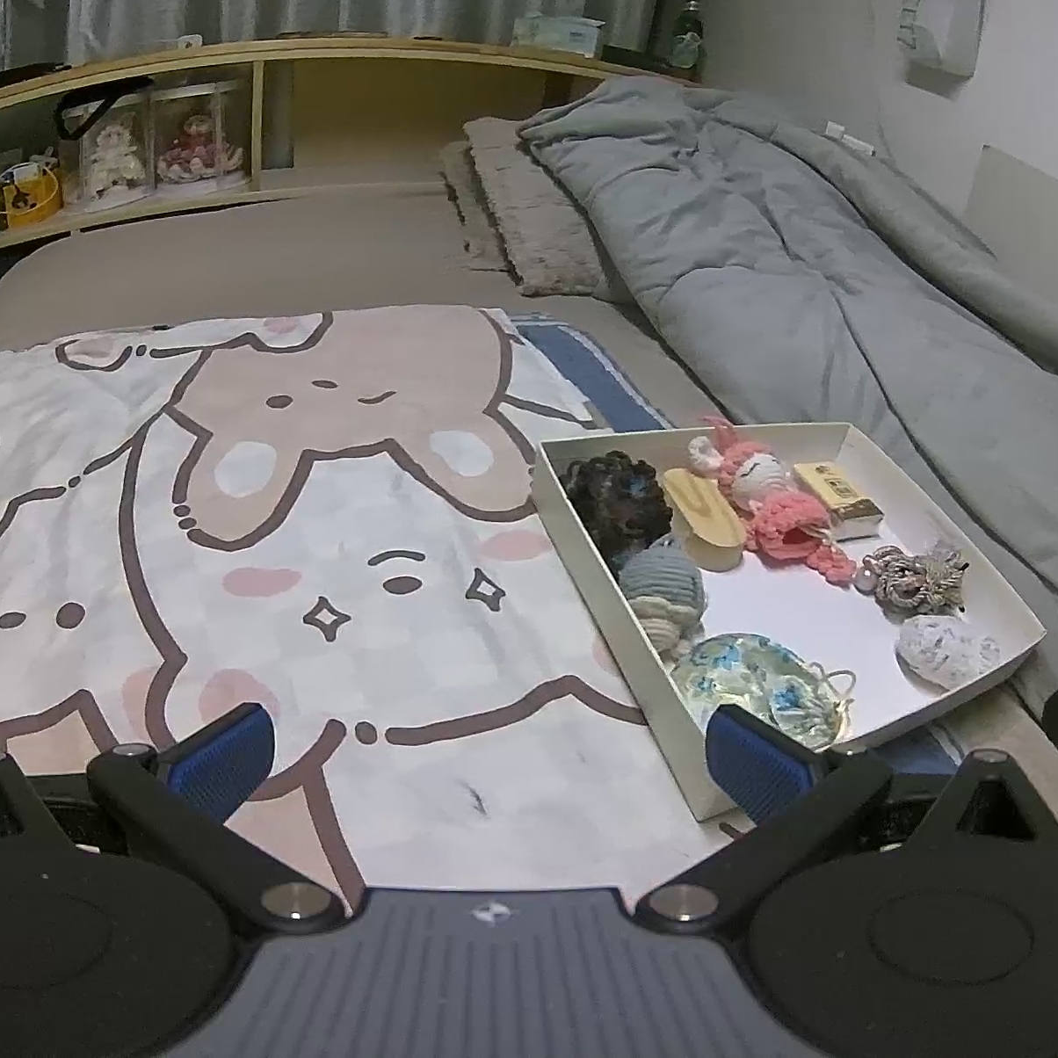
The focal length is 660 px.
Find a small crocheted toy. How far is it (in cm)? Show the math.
Location: (664, 591)
Edge pixels: (643, 550), (692, 636)
Size in pixels = √((692 − 643)² + (636 − 550)²) = 99 px
True size ≈ 5.8 cm
Depth = focal length × true size / size in pixels = 660 × 5.8 / 99 = 38.7 cm
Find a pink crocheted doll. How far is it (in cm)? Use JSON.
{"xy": [786, 528], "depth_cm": 42.5}
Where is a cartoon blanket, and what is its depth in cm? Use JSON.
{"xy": [83, 544], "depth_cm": 38.6}
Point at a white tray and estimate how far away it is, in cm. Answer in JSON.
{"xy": [835, 627], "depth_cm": 40.8}
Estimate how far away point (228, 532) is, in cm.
41.5
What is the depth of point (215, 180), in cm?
97.9
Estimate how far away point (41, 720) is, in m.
0.285
